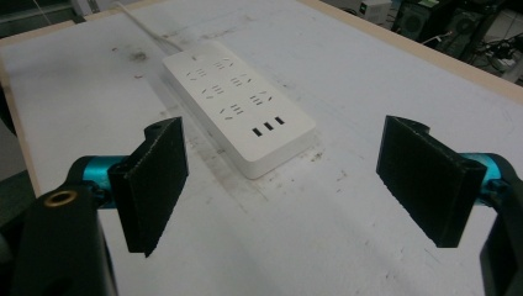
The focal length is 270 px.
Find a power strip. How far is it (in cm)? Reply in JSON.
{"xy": [260, 127], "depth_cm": 27.2}
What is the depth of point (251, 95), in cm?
30.5
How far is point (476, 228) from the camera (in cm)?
23.2
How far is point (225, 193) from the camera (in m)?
0.26
